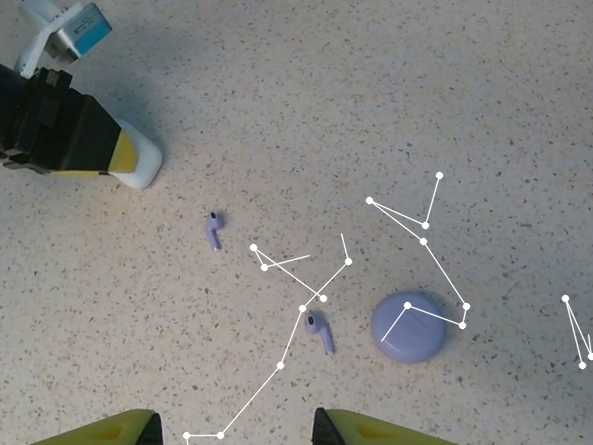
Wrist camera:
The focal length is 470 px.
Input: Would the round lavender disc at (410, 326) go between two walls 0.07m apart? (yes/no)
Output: yes
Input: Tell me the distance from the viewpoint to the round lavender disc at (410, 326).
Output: 0.308m
